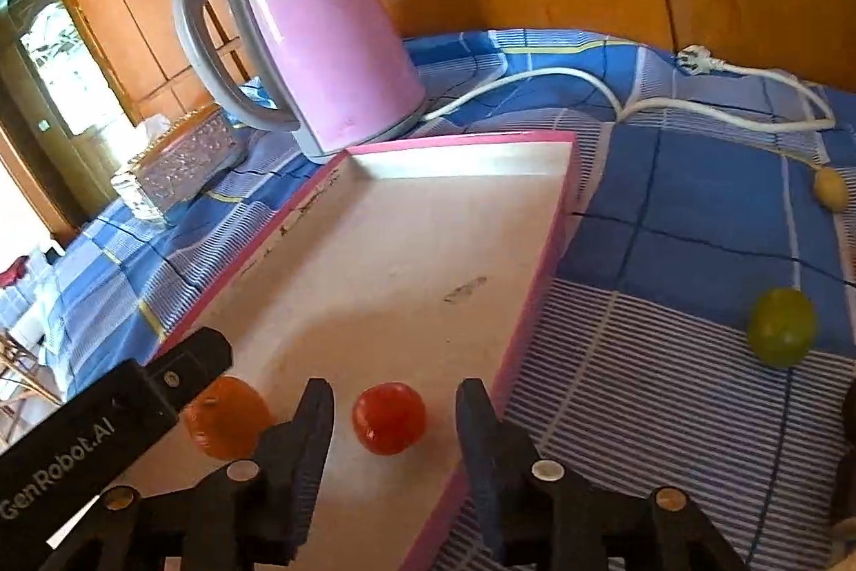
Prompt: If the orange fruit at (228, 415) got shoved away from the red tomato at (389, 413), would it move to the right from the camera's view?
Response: No

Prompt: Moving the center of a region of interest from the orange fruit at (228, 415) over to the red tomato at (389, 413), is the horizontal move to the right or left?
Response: Right

